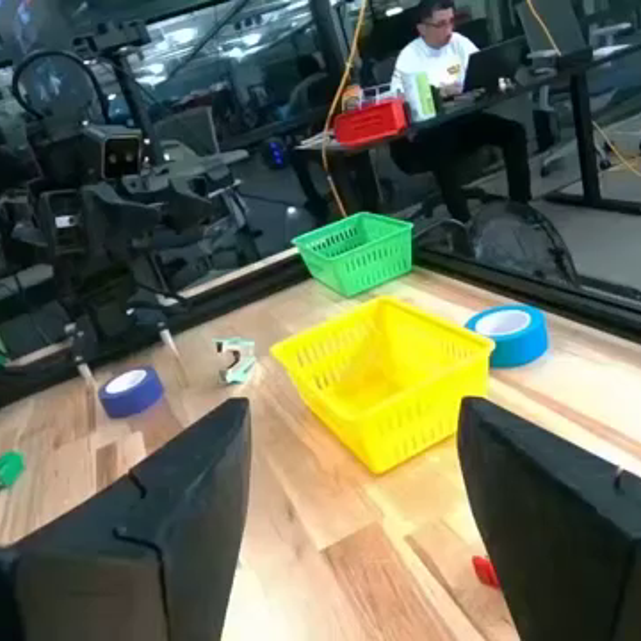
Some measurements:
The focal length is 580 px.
Q1. Would turning the camera left reduce the error in centring the blue tape roll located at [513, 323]?
A1. no

Q2. Is the blue tape roll in the direction the gripper goes when it moves left in the camera image?
A2. no

